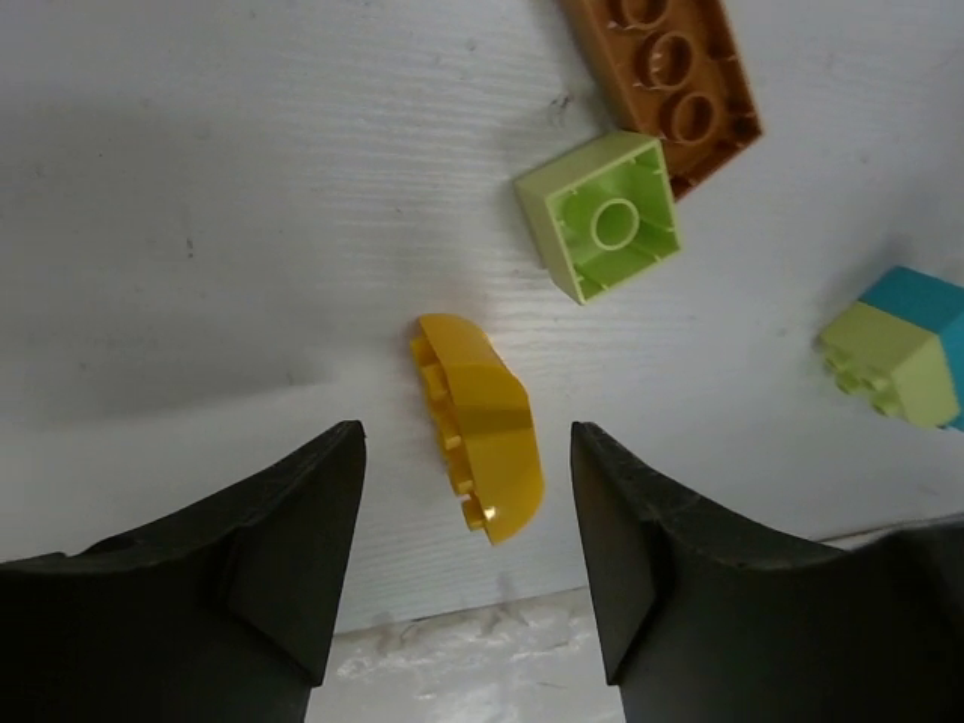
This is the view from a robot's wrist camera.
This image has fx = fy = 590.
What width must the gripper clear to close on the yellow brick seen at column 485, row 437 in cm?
roughly 2.5 centimetres
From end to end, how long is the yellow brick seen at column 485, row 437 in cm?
roughly 6.5 centimetres
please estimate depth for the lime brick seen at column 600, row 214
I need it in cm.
roughly 15.1 centimetres
